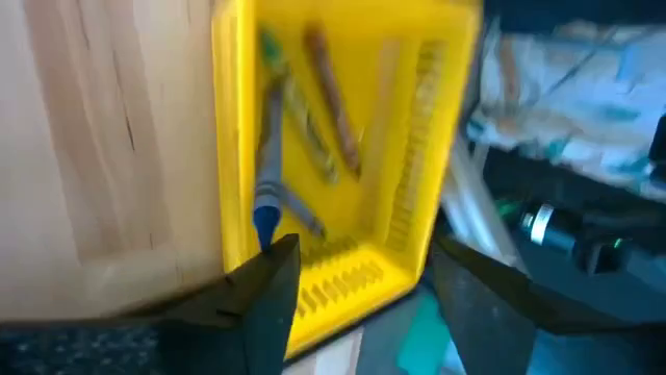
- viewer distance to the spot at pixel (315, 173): 8 inches
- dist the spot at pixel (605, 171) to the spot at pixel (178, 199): 65 inches
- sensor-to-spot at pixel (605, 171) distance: 53 inches
